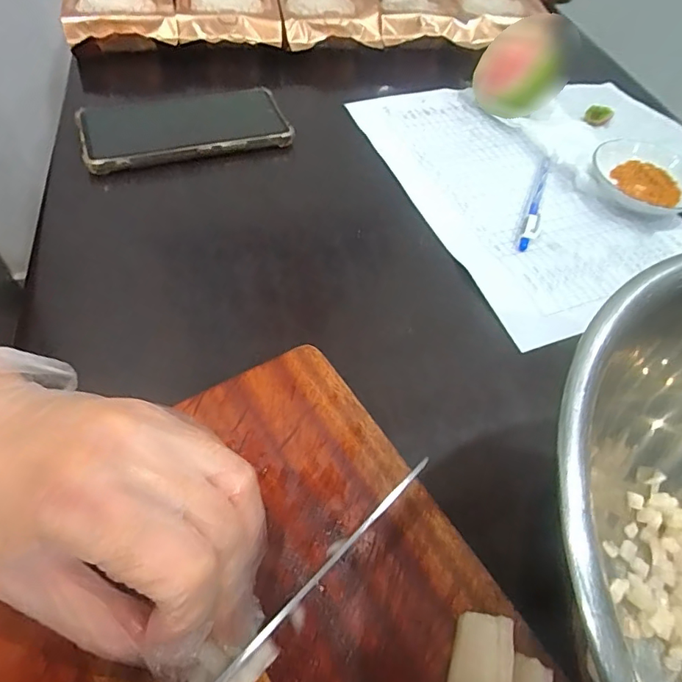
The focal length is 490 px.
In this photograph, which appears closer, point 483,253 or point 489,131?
point 483,253

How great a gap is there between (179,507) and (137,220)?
283 mm

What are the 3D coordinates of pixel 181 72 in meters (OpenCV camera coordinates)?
(-0.158, -0.265, 0.480)

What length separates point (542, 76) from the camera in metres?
0.539

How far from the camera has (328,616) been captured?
188 millimetres

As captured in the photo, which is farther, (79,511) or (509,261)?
(509,261)

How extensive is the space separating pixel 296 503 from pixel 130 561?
0.087m

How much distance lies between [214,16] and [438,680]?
0.549 metres

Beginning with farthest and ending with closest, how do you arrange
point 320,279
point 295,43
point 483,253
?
point 295,43 → point 483,253 → point 320,279

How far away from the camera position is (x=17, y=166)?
88.7 centimetres

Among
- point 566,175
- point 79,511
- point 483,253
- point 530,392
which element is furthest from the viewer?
point 566,175

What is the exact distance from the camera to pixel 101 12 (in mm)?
447

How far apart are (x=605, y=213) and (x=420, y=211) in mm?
147

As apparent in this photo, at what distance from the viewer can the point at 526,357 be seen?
30.0 centimetres

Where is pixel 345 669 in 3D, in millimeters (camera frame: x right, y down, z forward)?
(2, 121, 179)

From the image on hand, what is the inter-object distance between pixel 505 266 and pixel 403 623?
24.3 centimetres

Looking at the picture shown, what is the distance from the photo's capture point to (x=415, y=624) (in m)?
0.189

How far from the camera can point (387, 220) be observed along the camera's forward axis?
0.365m

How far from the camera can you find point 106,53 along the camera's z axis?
0.467 meters

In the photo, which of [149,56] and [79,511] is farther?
[149,56]

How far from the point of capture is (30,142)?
870 millimetres

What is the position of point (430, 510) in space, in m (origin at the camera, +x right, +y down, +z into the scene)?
(0.040, 0.076, 0.217)

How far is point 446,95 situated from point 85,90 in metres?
0.347
